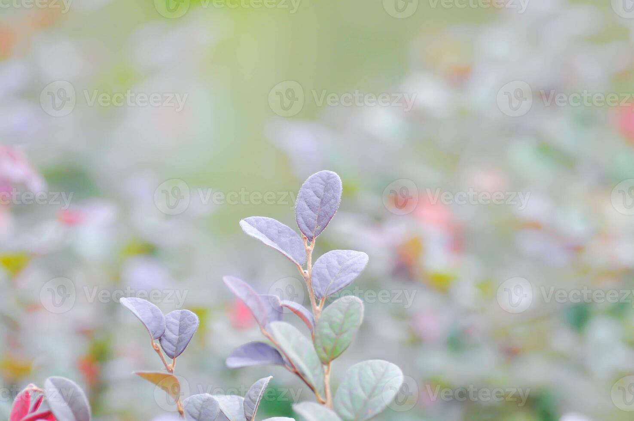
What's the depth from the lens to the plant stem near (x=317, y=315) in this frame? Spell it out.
Twenty-six centimetres.
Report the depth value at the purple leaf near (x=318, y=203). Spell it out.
Twenty-seven centimetres.
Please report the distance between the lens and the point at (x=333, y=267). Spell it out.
Twenty-seven centimetres.
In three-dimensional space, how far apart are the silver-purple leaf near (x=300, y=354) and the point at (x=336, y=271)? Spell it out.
Three centimetres.
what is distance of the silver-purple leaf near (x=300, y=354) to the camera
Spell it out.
Twenty-five centimetres.
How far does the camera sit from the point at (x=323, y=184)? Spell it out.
Twenty-seven centimetres.
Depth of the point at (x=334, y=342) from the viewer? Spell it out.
Twenty-five centimetres.
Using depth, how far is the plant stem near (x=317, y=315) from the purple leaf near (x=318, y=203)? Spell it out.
Three centimetres.
